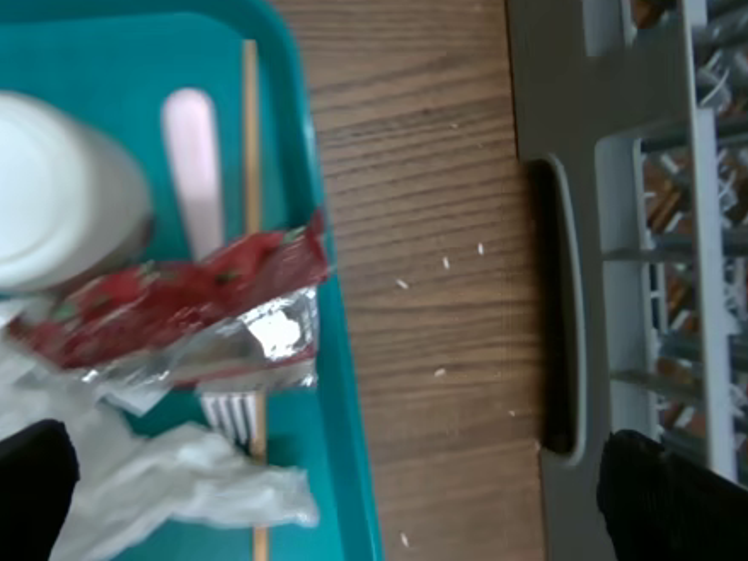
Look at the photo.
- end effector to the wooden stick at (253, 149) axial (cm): 17.5
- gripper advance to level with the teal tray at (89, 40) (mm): 183
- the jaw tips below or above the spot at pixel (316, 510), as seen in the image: above
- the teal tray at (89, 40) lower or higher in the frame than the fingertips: higher
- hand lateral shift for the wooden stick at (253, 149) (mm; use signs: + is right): -39
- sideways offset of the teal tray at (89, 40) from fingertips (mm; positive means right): -108
